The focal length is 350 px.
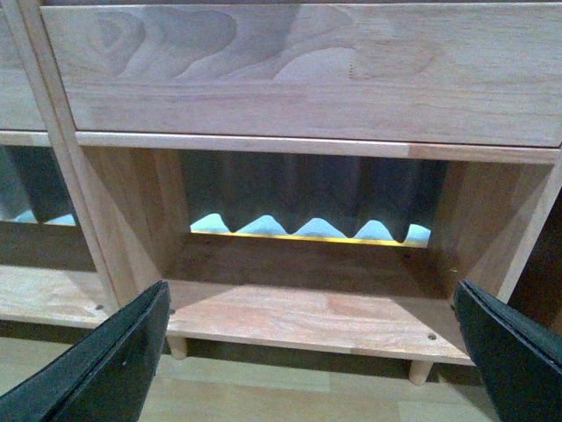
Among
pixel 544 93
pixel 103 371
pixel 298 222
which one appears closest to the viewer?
pixel 103 371

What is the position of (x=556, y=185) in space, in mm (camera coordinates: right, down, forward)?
(295, -31, 371)

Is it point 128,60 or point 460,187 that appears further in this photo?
point 460,187

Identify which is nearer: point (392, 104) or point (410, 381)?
point (392, 104)

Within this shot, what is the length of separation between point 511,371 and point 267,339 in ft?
1.801

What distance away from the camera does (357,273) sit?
0.746 m

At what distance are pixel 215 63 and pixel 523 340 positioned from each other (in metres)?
0.348

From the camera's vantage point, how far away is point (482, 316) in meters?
0.088

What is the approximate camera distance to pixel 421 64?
1.079 feet

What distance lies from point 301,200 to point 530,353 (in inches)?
29.28

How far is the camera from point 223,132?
0.385m

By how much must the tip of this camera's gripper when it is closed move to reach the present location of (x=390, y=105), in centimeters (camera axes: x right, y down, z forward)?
(10.1, -13.2, 24.9)

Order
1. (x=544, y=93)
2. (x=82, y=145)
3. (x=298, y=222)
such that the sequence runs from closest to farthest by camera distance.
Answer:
(x=544, y=93)
(x=82, y=145)
(x=298, y=222)

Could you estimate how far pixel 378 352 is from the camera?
0.573 metres

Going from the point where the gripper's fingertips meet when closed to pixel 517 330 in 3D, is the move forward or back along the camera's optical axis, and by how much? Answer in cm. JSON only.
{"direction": "back", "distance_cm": 2.3}

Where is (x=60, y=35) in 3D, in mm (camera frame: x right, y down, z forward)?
(-229, -186, 359)

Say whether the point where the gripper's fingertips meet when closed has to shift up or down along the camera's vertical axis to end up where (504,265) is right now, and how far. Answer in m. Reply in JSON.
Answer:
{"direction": "down", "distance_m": 0.043}

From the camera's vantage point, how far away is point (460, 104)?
13.38 inches

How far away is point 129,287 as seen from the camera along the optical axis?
58.3 centimetres

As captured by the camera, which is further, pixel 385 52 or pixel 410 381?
pixel 410 381

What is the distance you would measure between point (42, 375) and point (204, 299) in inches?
24.79

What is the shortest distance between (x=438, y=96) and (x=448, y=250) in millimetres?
402

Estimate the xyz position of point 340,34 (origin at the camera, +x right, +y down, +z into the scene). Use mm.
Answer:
(55, -169, 326)

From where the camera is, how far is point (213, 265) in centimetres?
76.3

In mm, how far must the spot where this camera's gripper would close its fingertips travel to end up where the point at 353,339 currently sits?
535

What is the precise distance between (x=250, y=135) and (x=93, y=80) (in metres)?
0.178

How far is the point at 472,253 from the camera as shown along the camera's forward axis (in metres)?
0.548
